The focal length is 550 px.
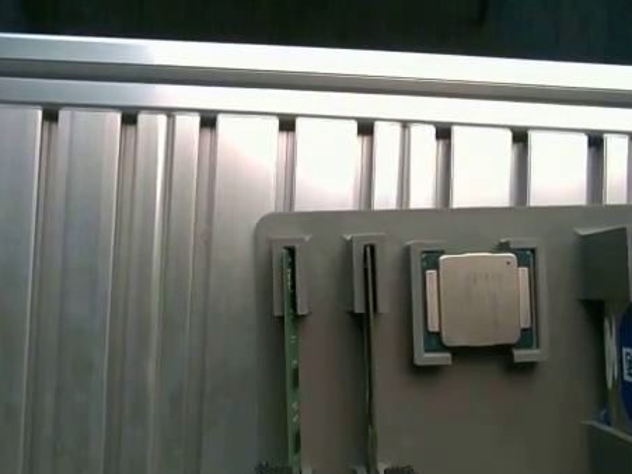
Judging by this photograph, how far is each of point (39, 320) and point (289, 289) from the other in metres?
0.129

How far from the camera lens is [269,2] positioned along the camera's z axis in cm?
116.2

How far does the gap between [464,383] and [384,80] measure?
0.157 metres

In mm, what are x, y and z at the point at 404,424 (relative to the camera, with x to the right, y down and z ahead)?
(43, 91, 262)

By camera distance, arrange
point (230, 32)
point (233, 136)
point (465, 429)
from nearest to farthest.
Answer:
point (465, 429) → point (233, 136) → point (230, 32)

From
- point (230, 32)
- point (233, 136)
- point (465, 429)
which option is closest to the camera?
point (465, 429)

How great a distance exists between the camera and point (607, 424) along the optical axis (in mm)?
260

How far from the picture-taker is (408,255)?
269mm

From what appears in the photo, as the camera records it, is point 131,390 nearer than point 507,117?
Yes

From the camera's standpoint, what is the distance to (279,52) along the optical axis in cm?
28.8

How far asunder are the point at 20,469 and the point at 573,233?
0.979ft

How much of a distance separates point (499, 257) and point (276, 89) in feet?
0.457

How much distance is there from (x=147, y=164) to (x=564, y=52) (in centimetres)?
114.4

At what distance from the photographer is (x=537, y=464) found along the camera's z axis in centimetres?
26.3

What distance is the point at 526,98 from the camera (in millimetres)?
297

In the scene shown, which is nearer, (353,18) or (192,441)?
(192,441)

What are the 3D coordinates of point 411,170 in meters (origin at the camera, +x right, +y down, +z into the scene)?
(0.049, -0.034, 0.285)

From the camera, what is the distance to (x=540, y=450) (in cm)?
26.4

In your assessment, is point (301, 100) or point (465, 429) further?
point (301, 100)

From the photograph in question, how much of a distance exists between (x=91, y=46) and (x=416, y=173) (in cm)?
17.7

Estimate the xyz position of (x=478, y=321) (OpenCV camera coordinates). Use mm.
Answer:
(75, 39, 254)

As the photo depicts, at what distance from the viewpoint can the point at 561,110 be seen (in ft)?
0.951

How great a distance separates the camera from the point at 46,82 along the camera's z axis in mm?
282
